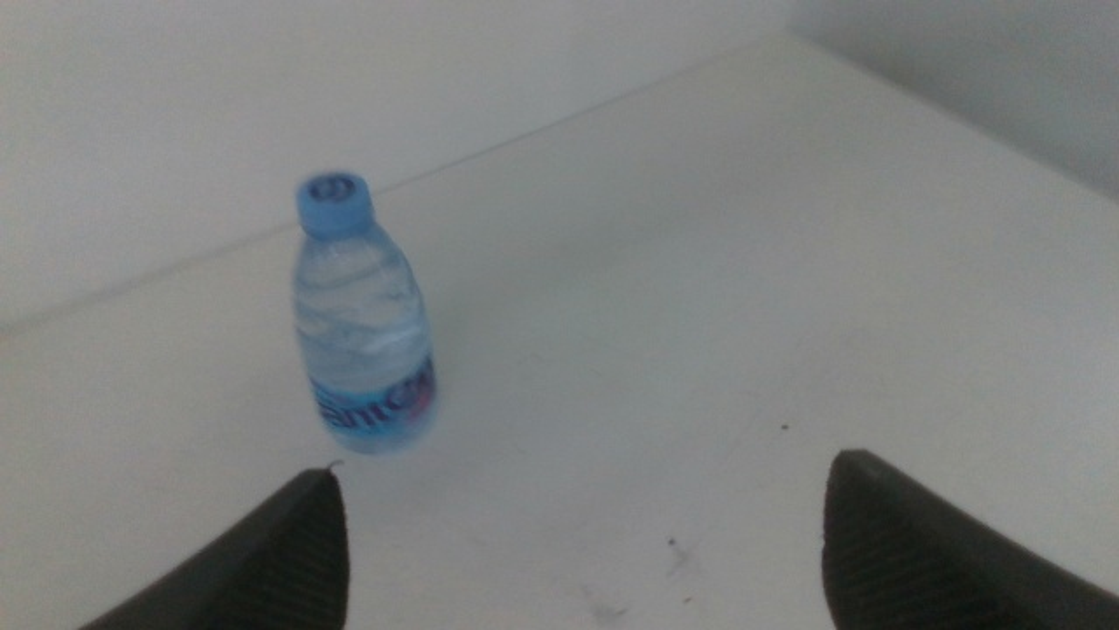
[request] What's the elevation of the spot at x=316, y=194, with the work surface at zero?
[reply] It's 16.5 cm up.
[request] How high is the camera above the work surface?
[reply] It's 37.6 cm up.
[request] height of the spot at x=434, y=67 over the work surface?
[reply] Its height is 8.6 cm.
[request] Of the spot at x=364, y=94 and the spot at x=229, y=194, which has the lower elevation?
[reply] The spot at x=229, y=194 is lower.
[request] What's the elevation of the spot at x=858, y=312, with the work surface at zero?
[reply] It's 0.0 cm up.
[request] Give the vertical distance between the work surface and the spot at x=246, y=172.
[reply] It's 5.6 cm up.
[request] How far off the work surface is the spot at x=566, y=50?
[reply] Its height is 6.3 cm.
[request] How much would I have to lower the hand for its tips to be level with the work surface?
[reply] The drop is 27.1 cm.
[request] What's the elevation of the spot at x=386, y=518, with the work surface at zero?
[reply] Its height is 0.0 cm.
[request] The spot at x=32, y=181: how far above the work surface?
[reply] It's 9.9 cm up.
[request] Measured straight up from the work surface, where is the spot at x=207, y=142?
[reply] It's 8.8 cm up.
